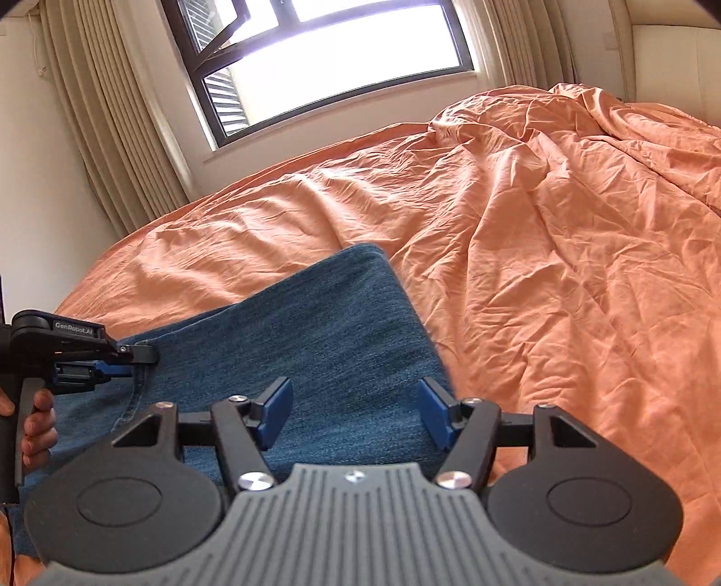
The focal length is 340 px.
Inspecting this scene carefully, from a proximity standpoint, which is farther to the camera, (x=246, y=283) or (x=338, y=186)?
(x=338, y=186)

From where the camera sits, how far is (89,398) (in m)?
0.28

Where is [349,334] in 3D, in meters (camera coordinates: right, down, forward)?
(-0.006, 0.021, 0.228)

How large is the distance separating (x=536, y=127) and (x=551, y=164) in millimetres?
182

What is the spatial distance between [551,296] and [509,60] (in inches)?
64.13

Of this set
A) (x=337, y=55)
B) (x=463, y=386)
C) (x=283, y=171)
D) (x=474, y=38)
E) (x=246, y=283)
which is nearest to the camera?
(x=463, y=386)

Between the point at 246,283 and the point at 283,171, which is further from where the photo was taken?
the point at 283,171

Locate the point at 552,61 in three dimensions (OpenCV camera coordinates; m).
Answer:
(1.023, -1.274, 1.202)

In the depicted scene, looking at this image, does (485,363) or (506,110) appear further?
(506,110)

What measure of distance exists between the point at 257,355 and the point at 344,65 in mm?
1781

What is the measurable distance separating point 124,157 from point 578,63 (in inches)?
96.39

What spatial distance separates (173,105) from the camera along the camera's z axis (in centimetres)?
131.5

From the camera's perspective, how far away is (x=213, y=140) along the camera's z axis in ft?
4.98

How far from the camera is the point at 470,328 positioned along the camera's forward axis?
22.0 centimetres

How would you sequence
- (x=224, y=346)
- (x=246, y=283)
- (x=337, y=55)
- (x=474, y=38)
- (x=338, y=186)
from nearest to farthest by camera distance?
(x=224, y=346)
(x=246, y=283)
(x=338, y=186)
(x=474, y=38)
(x=337, y=55)

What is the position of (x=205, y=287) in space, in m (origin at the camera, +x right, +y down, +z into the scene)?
(-0.193, -0.020, 0.397)

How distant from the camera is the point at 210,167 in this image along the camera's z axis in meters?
1.52

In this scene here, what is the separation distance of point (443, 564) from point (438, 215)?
1.236 ft

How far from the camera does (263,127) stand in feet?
5.02

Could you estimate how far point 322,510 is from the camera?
0.160 feet

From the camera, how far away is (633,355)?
0.15 metres

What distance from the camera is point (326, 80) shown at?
4.949ft

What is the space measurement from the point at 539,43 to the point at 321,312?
6.077ft
